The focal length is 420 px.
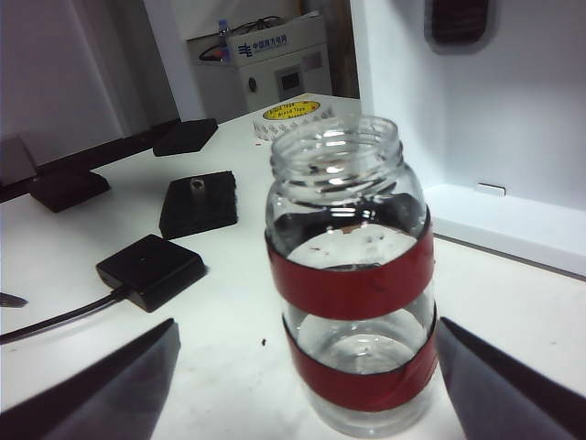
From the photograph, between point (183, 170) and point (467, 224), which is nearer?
point (467, 224)

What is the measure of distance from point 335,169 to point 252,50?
5.302ft

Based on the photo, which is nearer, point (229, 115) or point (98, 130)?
point (229, 115)

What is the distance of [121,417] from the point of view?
87 millimetres

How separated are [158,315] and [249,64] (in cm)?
150.1

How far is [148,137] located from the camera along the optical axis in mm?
3414

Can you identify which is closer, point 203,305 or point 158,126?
point 203,305

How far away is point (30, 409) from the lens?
2.94 inches

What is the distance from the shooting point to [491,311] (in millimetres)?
226

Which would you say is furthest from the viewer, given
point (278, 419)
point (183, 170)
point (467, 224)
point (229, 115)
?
point (229, 115)

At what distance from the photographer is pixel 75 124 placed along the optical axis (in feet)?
10.84

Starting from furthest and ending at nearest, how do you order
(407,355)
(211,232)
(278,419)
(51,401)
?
(211,232), (278,419), (407,355), (51,401)

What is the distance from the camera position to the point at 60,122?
324.0 cm

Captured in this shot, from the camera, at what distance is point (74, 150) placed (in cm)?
336.2

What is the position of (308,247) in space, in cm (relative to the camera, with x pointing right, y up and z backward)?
(0.3, -0.9, -13.4)

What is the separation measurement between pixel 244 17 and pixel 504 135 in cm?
194.0

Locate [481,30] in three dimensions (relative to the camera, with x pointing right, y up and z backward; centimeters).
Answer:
(8.9, 9.2, -20.4)

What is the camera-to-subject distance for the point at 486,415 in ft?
0.27

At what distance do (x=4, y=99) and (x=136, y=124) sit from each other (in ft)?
3.05

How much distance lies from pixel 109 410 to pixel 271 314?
17.7 centimetres

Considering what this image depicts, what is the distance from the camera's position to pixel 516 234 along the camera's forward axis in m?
0.25

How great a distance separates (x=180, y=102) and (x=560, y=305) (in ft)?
7.34

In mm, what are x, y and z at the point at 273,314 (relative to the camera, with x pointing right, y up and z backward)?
(-15, -59, -257)
